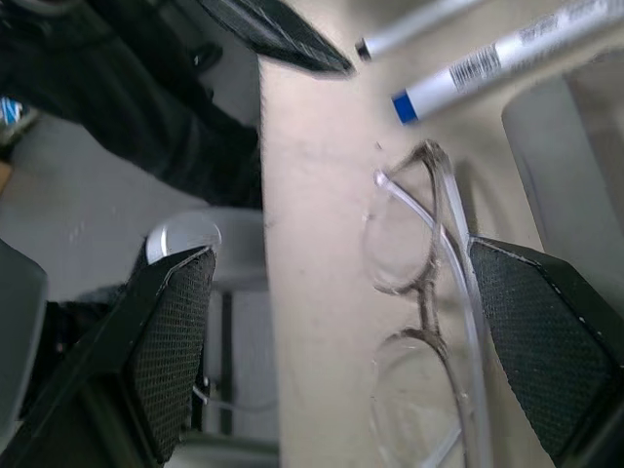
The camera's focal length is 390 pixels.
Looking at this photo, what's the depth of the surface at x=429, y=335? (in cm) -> Approx. 13 cm.
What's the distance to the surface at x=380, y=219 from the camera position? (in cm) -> Approx. 15 cm.
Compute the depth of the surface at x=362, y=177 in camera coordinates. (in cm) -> Approx. 16 cm.
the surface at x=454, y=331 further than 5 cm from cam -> Yep.
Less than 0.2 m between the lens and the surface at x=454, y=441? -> Yep.
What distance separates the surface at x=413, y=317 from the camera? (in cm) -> Approx. 13 cm.
